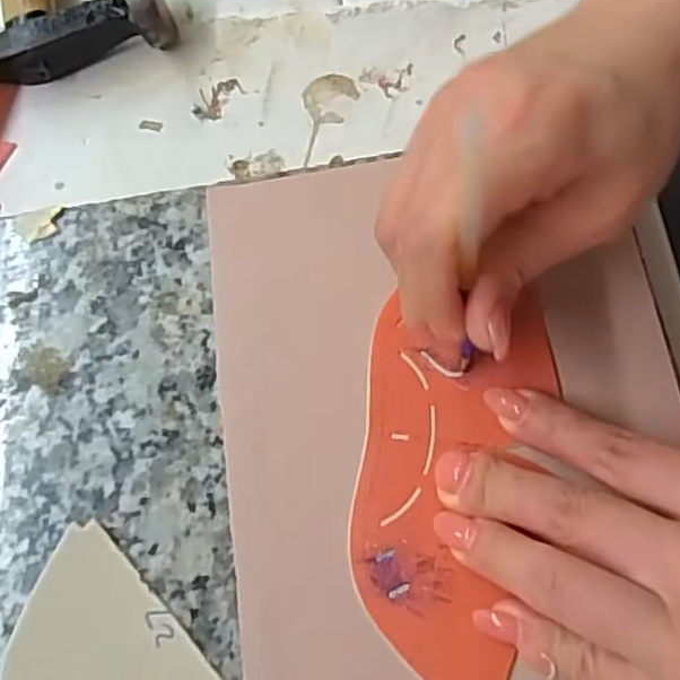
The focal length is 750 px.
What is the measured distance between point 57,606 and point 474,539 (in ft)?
0.45

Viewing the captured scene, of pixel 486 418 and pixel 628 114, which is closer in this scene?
pixel 628 114

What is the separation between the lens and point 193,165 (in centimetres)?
32.6

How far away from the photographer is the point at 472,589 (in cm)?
24.3

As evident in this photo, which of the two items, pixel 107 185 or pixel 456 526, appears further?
pixel 107 185

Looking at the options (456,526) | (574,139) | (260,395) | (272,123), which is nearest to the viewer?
(574,139)

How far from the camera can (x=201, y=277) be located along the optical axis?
11.27 inches

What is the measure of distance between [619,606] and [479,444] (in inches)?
2.86

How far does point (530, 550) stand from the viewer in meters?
0.21

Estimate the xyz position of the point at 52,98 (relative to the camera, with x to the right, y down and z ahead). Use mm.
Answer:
(-134, -113, 341)

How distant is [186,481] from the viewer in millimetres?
267

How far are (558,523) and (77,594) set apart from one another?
15.6cm

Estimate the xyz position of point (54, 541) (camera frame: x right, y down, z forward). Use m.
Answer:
(-0.096, 0.066, 0.266)

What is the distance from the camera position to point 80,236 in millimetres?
295

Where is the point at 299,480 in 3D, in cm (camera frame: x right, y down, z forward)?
(-1.3, 4.6, 26.2)

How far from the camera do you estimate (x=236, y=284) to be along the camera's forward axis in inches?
11.10

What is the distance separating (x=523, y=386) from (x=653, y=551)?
0.234 feet

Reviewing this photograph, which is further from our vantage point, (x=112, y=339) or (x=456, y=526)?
(x=112, y=339)

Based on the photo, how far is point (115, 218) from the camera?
296 millimetres

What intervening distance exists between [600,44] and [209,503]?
0.19 meters

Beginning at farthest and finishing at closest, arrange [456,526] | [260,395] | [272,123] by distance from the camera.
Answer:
[272,123]
[260,395]
[456,526]

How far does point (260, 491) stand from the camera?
262mm

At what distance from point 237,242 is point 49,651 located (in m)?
0.15
